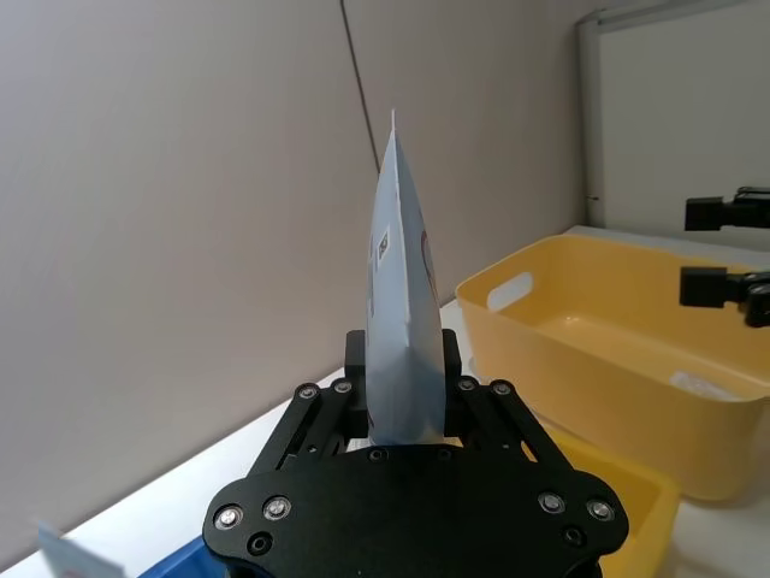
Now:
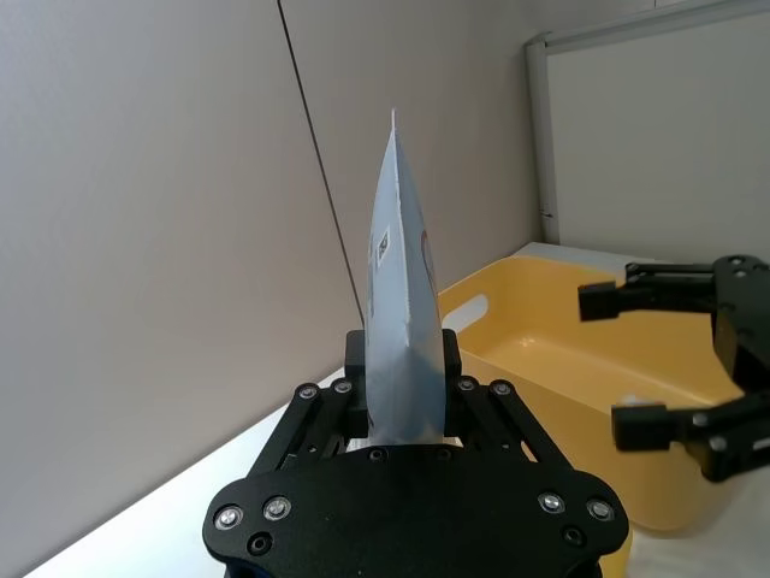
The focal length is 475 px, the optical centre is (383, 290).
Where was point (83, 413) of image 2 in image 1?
[154, 370]
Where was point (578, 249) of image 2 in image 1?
[624, 233]
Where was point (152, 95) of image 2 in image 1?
[220, 73]
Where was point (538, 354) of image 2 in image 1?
[583, 333]
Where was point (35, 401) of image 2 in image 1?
[114, 356]
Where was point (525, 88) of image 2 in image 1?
[575, 68]
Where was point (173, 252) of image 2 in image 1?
[236, 223]
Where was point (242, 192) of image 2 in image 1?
[299, 167]
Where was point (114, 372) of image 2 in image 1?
[181, 334]
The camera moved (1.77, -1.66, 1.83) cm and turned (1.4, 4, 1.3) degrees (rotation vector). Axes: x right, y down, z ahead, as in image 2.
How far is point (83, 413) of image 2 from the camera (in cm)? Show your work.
In image 1: (154, 370)
Lens distortion: small
Corrected for the turn = (154, 370) rotated by (-1.4, -4, -1.3) degrees = (113, 391)
Parallax in x = 113 − 83 = 30 px
Pixels from centre = 113 − 383 = -270 px
Depth = (focal length × move right − pixels from centre × move ahead) / parallax = (475 × 1.77 − (-270) × 1.83) / 30 = (840.75 − (-494.1)) / 30 = 1334.85 / 30 = 44.5 cm
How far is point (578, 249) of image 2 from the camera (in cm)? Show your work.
In image 1: (624, 233)
Lens distortion: small
Corrected for the turn = (624, 233) rotated by (-1.4, -4, -1.3) degrees = (582, 241)
Parallax in y = 241 − 249 = -8 px, too small to triangulate
Depth ≈ 89.4 cm
